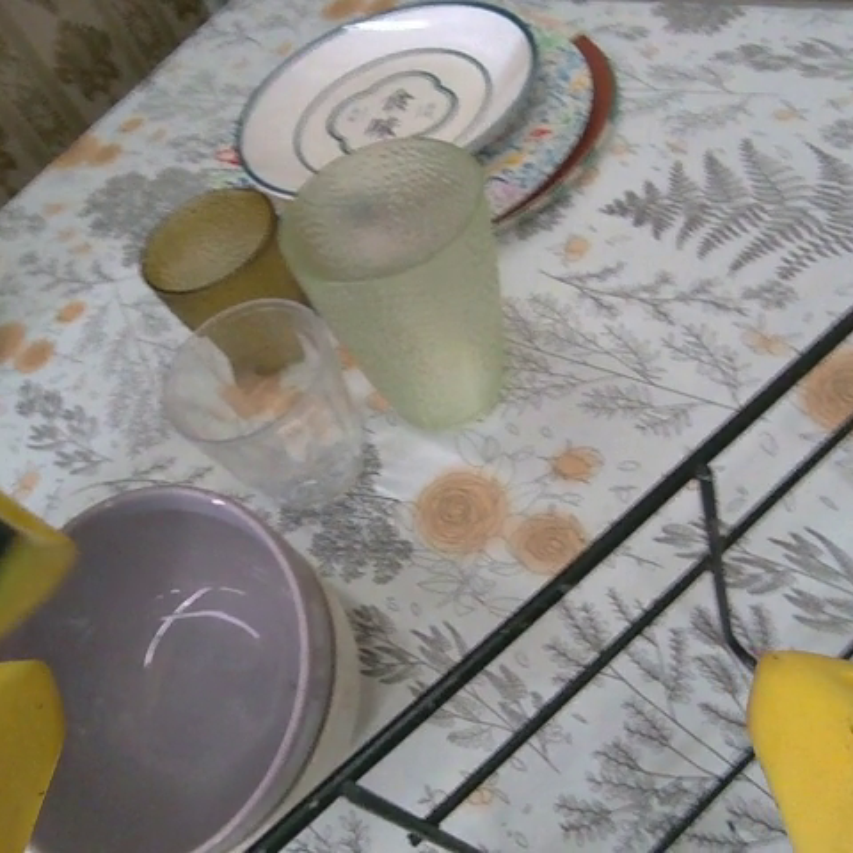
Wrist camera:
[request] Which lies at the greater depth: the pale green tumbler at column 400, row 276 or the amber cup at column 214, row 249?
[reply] The amber cup.
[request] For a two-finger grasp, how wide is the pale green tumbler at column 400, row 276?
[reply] 71 mm.
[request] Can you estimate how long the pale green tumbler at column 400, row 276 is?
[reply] 126 mm.
